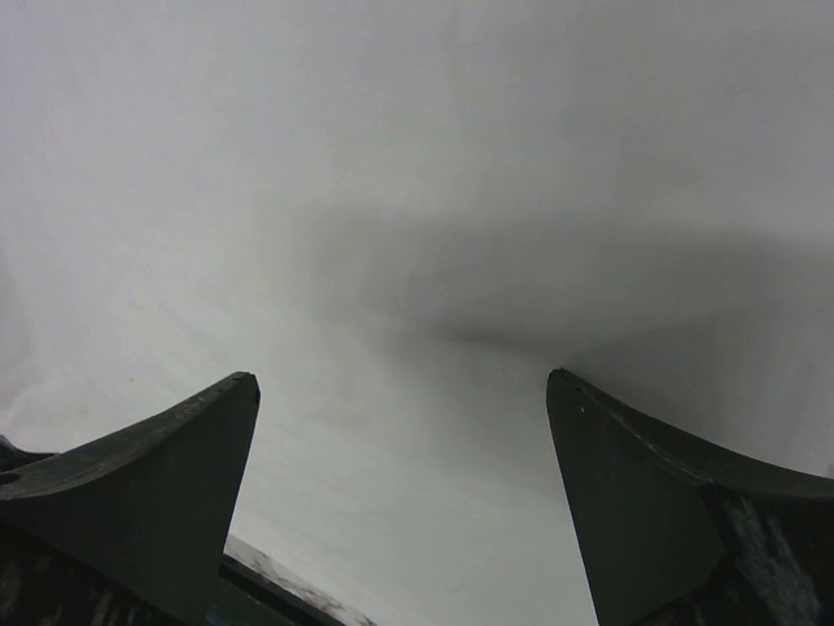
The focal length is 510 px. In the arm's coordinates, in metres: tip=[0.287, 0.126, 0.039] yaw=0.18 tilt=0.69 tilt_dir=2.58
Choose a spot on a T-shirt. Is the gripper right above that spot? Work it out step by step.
T-shirt: pixel (391, 196)
Where the gripper would land: (440, 348)
Gap right in the picture ~ -0.016 m
Gap up in the picture ~ 0.049 m
Picture right, in the arm's axes = (cos(yaw), sin(yaw)) = (cos(0.18), sin(0.18)) = (0.984, 0.179)
Picture up, in the arm's axes = (-sin(yaw), cos(yaw)) = (-0.179, 0.984)
Move = gap right * picture right + gap up * picture up = -0.016 * (0.984, 0.179) + 0.049 * (-0.179, 0.984) = (-0.025, 0.045) m
Target = tip + move = (0.287, 0.126) + (-0.025, 0.045) = (0.262, 0.171) m
Length of the move = sqrt((-0.025)**2 + 0.045**2) = 0.051 m
Lined up (within 0.02 m)? 0.051 >= 0.02, so no
